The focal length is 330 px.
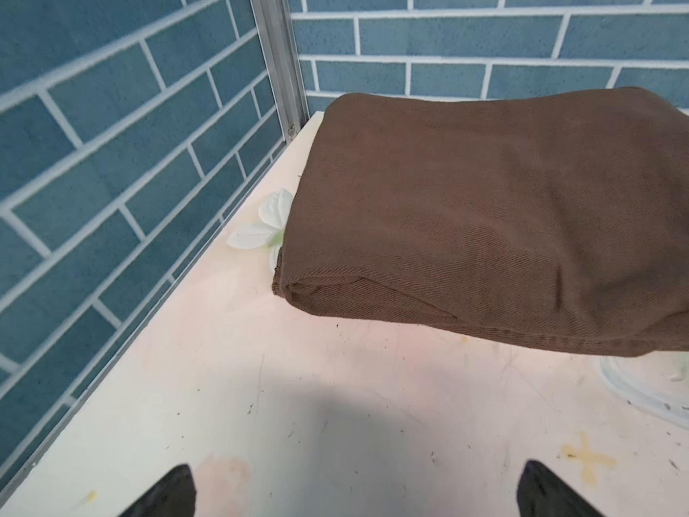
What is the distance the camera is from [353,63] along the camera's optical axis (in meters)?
0.42

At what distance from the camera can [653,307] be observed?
167 mm

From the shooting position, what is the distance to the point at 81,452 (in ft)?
0.62

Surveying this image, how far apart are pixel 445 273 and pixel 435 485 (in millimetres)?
107

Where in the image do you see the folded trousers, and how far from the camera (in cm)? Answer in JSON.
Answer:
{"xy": [532, 209], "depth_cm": 23.7}

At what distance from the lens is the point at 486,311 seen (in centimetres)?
19.5

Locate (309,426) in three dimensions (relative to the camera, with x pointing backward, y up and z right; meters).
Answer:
(-0.183, -0.090, -0.020)

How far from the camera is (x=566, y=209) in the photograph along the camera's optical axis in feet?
0.76

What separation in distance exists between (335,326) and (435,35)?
32.2cm

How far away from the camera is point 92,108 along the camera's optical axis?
0.25m

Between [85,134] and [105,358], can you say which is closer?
[85,134]

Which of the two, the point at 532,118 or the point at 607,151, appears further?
the point at 532,118

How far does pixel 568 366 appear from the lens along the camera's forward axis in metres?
0.19

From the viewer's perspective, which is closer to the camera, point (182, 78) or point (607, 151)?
point (607, 151)

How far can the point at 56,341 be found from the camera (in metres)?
0.25

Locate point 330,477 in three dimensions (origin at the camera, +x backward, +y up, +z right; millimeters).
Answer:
(-164, -107, -7)

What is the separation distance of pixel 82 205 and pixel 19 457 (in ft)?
0.57

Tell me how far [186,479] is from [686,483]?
0.22m
